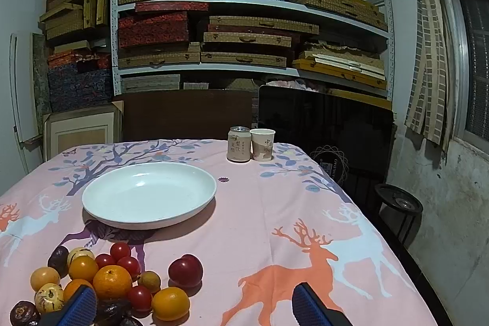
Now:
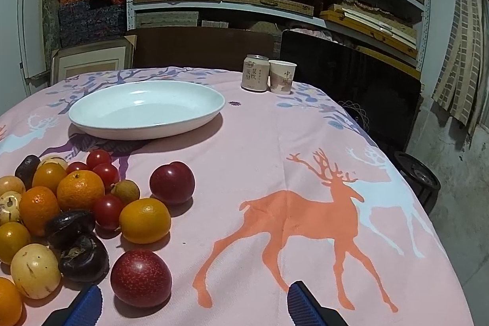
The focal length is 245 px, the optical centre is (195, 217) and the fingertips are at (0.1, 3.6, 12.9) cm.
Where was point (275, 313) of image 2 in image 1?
out of view
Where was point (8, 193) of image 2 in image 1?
[47, 284]
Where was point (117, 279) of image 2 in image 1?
out of view
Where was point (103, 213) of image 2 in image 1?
[137, 300]
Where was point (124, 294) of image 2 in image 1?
out of view
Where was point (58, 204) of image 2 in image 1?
[96, 294]
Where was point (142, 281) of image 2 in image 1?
out of view
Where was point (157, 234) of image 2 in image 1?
[181, 313]
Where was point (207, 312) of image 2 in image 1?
out of view
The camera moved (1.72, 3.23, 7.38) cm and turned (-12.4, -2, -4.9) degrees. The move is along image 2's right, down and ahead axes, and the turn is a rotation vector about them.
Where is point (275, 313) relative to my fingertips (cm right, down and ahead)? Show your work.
In image 1: out of view, so can't triangulate
Depth ≈ 15.4 cm
Right of the camera ≈ 5.5 cm
Down from the camera ≈ 6.6 cm
Offset = (right, down, depth) - fingertips = (5.5, 6.6, 15.4) - (0.1, 3.6, 12.9) = (5.4, 3.0, 2.5) cm
Would closing now pinch that exact spot? no
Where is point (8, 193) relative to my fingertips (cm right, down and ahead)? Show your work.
In image 1: (47, 284)
Lens distortion: too large to triangulate
Depth ≈ 18.6 cm
Right of the camera ≈ -18.4 cm
Down from the camera ≈ -2.4 cm
Offset = (right, down, depth) - fingertips = (-18.4, -2.4, 18.6) - (0.1, 3.6, 12.9) = (-18.5, -6.0, 5.7) cm
Would closing now pinch that exact spot? no
